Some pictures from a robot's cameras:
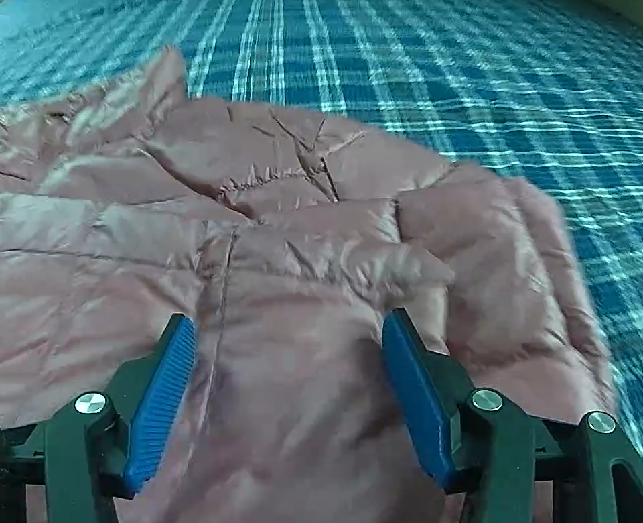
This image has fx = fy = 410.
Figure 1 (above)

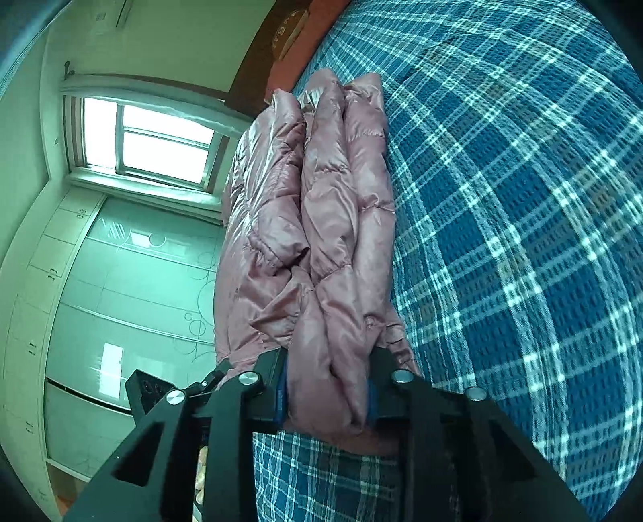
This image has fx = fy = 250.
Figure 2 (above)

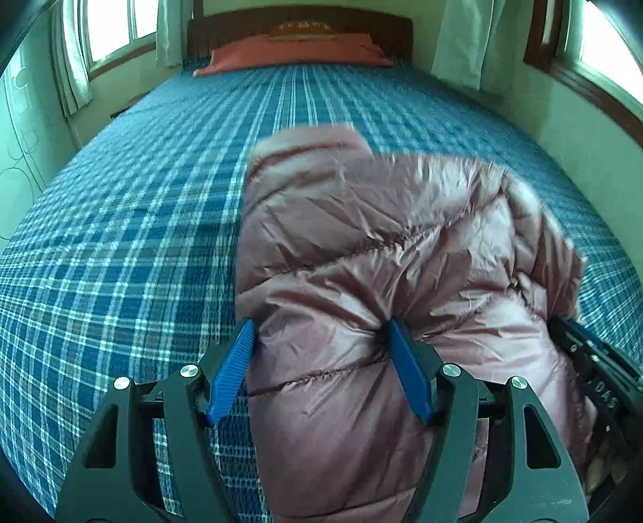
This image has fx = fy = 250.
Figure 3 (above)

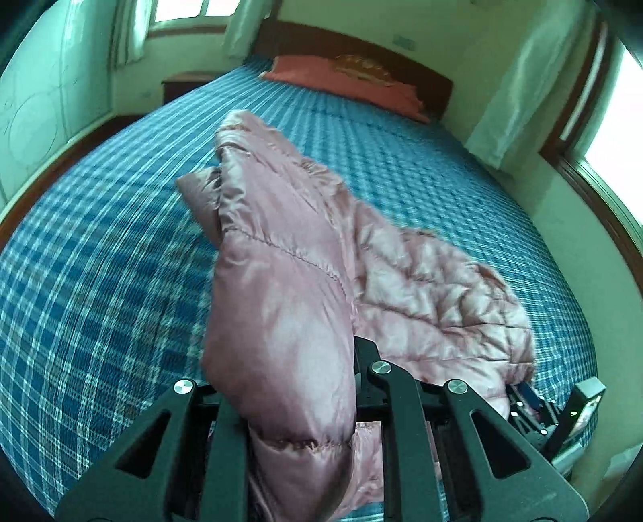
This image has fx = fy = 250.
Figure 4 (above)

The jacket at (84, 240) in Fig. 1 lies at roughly six inches from the camera.
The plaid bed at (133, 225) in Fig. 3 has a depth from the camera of nine inches.
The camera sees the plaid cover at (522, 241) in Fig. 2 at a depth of three inches.
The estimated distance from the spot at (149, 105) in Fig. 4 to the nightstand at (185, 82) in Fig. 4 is twenty-seven inches.
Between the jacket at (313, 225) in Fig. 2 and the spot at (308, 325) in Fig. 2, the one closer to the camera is the spot at (308, 325) in Fig. 2.
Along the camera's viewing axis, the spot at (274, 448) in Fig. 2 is nine inches out.
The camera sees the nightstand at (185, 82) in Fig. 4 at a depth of forty-four inches.
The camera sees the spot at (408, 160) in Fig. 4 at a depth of twenty-six inches.
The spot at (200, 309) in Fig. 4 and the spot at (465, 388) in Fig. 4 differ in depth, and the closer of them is the spot at (465, 388) in Fig. 4.
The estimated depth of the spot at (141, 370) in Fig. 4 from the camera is six inches.
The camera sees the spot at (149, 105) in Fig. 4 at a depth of fifty-six inches.
